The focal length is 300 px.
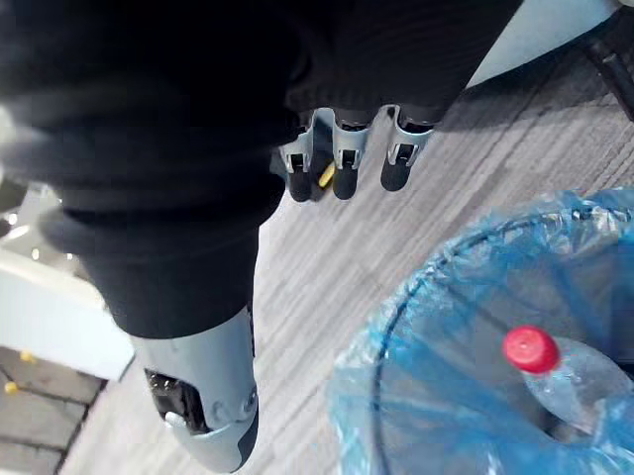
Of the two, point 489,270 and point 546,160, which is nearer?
point 489,270

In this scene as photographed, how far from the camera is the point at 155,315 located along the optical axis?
0.285ft

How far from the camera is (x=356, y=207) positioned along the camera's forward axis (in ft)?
3.068

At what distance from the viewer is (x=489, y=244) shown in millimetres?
203

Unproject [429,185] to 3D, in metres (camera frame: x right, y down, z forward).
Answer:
(0.281, -0.147, 0.693)

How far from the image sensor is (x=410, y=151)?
0.140m

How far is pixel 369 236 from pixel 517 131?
0.375m

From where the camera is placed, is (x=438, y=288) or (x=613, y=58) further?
(x=613, y=58)

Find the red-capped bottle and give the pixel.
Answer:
(556, 370)

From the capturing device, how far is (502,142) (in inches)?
22.70

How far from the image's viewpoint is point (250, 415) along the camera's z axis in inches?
5.10

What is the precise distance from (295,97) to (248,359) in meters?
0.097

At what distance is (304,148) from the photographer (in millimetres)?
146

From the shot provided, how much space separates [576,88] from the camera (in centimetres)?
49.9

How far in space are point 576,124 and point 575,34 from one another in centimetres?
16.8

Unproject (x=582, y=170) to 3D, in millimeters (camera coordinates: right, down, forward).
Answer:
(396, -112, 425)

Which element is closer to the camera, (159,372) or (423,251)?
(159,372)

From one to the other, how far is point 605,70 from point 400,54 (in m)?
0.604
